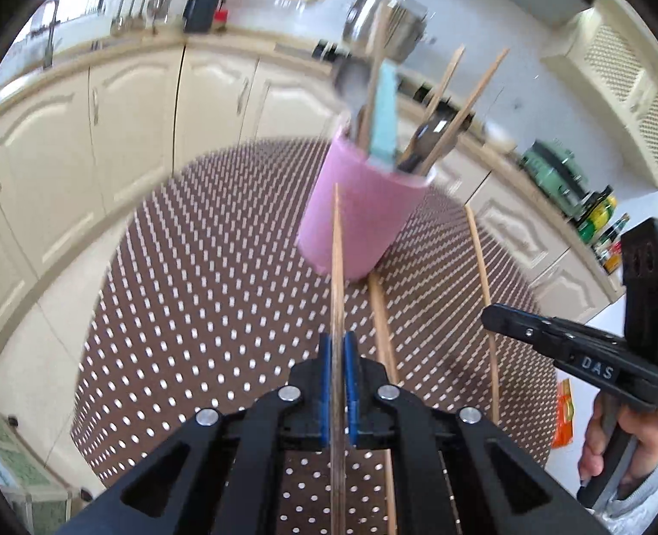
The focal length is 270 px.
From the camera's viewpoint, the farther of point (x=337, y=104) and point (x=535, y=411) is point (x=337, y=104).
The distance between the camera and point (x=497, y=278) comes out to 34.4 cm.
From point (x=337, y=104) to point (x=206, y=194) it is 62.2 cm.
From the lens, point (x=215, y=271) is about 19.6 cm away.
The camera is separated from point (x=206, y=194) by 24.4 cm.
